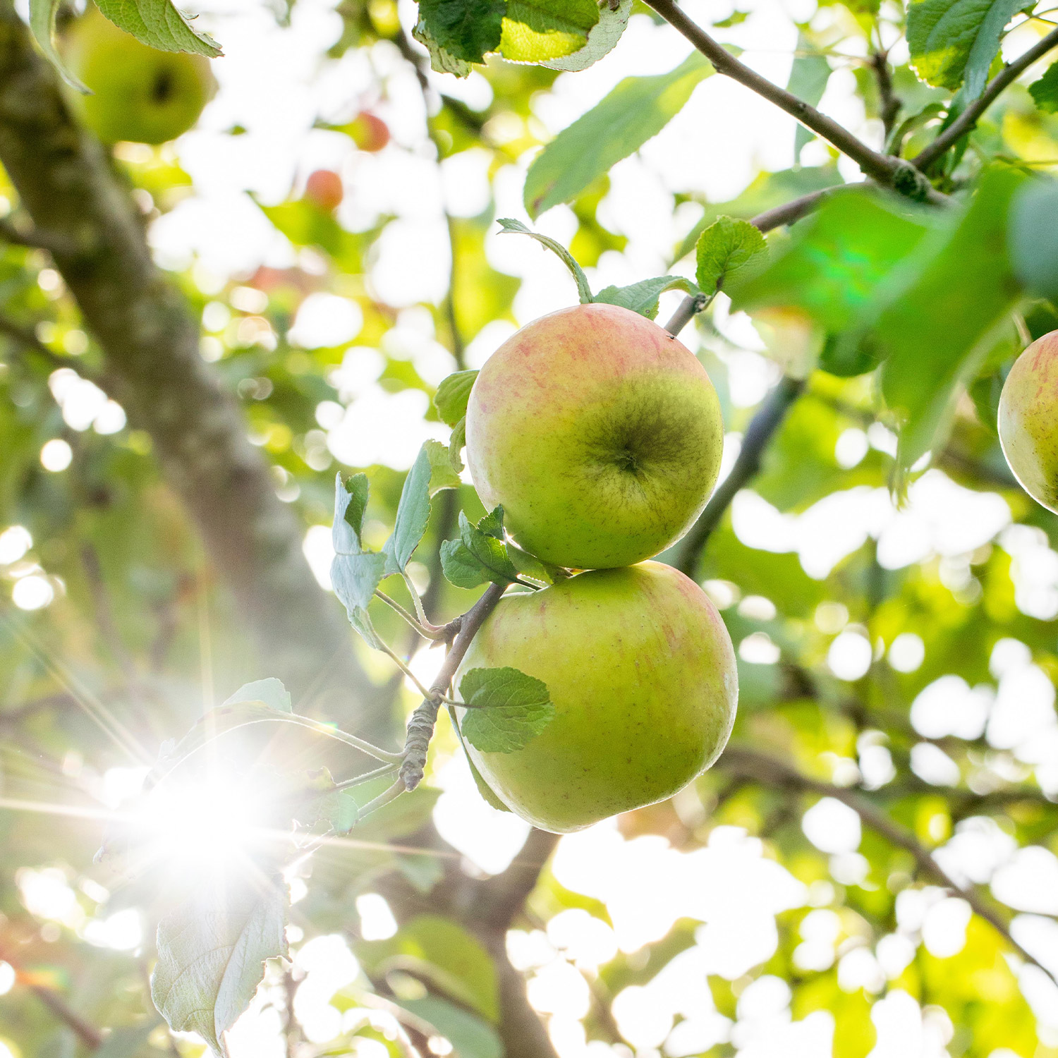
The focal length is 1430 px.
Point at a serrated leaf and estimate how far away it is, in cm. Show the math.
Position in the image: (609, 132)
Endpoints: (525, 200), (704, 58)
Size in pixels = √((704 - 525)² + (200 - 58)²) = 228 px
True size ≈ 8.1 cm
Depth = focal length · true size / size in pixels = 1430 · 8.1 / 228 = 50.8 cm
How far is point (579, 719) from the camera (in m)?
0.365
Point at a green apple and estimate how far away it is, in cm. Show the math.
Position in the image: (609, 693)
Endpoints: (527, 818), (685, 577)
Size in pixels = √((685 - 527)² + (818 - 577)²) = 288 px
True size ≈ 7.6 cm
Depth = focal length · true size / size in pixels = 1430 · 7.6 / 288 = 37.7 cm
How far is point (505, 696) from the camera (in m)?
0.350
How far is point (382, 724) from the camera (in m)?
0.734
